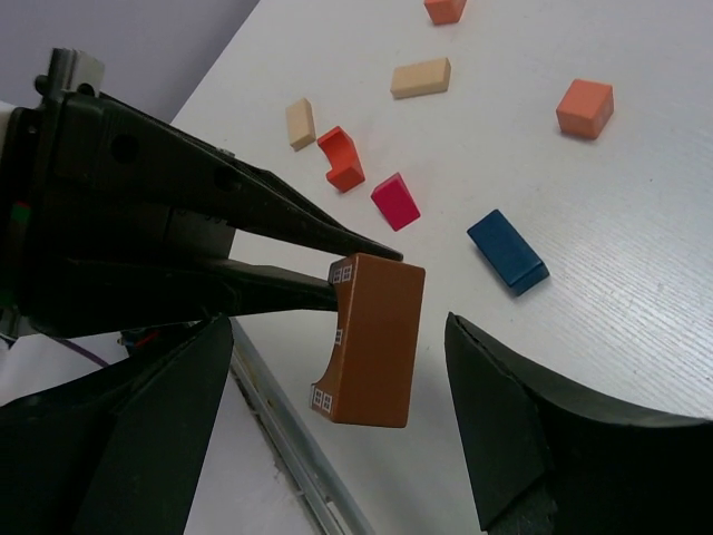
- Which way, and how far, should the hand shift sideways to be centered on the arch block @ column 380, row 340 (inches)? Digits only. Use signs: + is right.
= 0.6
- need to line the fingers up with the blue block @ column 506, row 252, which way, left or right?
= right
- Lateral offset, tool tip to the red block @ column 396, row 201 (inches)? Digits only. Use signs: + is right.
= 1.6
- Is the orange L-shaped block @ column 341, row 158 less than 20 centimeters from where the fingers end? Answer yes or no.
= No.
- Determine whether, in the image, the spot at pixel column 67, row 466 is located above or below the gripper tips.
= Below.
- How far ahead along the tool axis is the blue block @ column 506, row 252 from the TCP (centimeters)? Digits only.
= 13.7
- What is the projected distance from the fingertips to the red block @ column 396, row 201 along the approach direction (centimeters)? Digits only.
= 22.7
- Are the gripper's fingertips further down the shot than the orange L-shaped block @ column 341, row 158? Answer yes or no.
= Yes.
